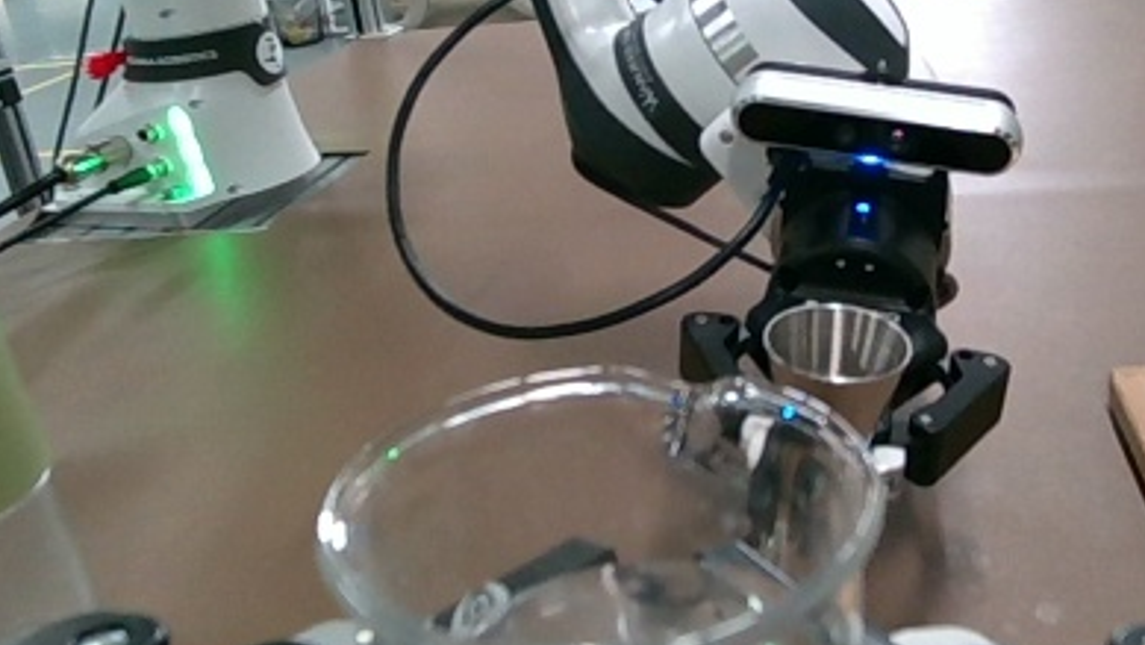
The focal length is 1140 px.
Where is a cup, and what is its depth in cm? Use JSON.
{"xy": [596, 572], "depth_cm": 14.2}
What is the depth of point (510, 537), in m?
0.144
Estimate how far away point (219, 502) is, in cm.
54.7
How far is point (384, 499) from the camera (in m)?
0.131
